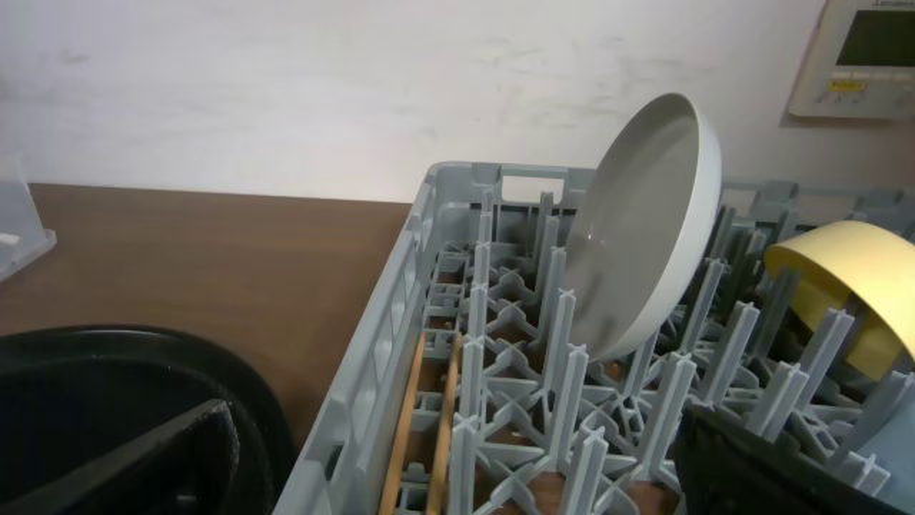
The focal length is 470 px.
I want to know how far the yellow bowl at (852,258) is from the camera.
286 mm

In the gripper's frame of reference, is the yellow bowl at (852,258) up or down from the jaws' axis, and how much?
down: 49 mm

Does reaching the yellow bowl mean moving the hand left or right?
right

